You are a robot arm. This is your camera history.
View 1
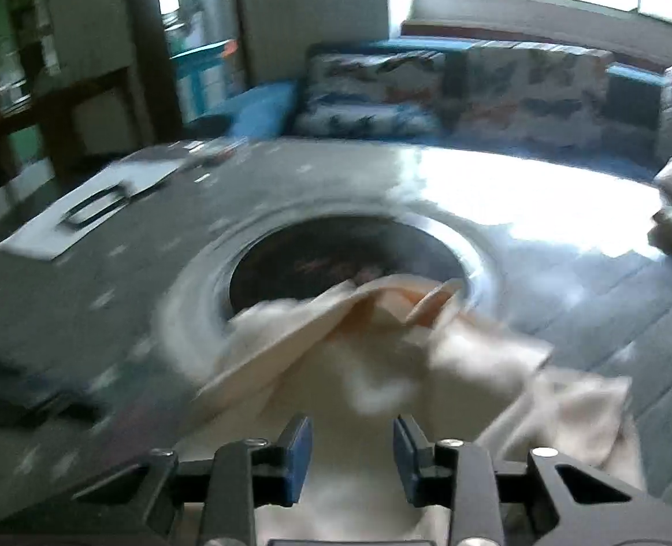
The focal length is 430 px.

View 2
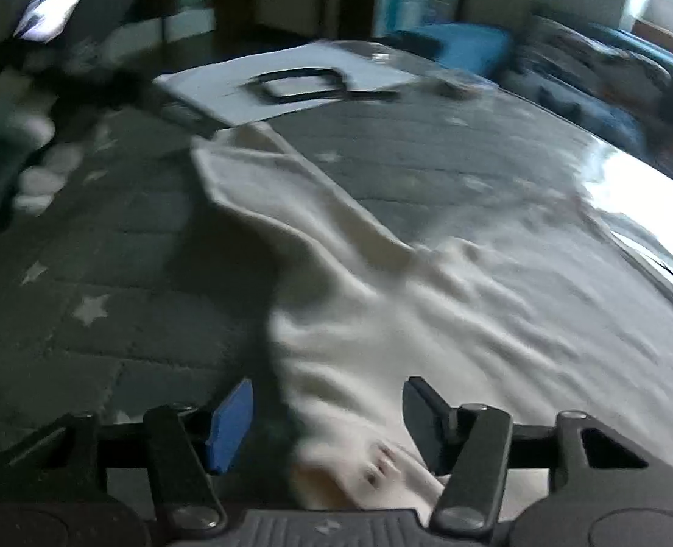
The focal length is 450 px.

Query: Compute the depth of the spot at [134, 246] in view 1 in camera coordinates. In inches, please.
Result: 18.5 inches
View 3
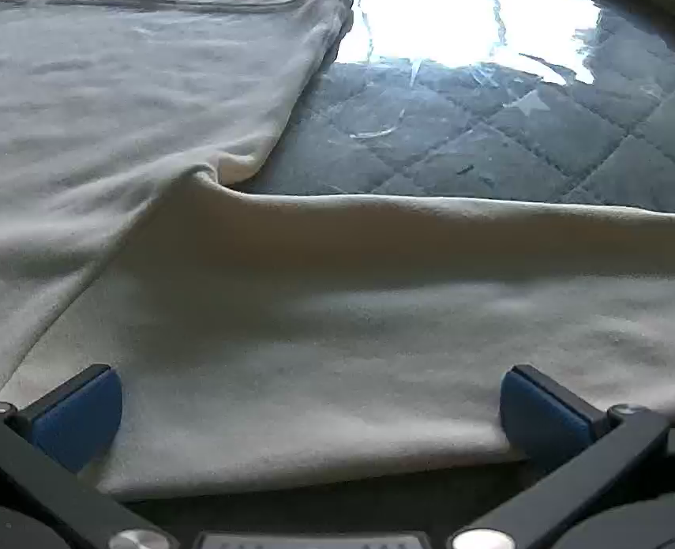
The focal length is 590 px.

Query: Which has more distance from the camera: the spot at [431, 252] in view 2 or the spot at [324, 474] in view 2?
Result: the spot at [431, 252] in view 2
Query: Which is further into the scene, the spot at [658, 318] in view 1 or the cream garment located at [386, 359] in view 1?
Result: the spot at [658, 318] in view 1
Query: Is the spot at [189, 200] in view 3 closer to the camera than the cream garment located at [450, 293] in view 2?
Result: yes
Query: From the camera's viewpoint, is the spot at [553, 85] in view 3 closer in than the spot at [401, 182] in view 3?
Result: no
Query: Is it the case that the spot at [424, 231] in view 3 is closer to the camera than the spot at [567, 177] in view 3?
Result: yes
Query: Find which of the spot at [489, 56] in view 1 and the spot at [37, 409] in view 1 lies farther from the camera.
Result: the spot at [489, 56] in view 1
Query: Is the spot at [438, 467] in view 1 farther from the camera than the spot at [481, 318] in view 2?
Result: no
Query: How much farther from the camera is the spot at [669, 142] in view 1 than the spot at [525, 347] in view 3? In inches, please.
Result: 45.7 inches
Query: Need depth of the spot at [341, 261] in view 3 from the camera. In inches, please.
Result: 7.0 inches
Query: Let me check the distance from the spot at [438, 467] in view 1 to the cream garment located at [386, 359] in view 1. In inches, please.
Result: 6.2 inches
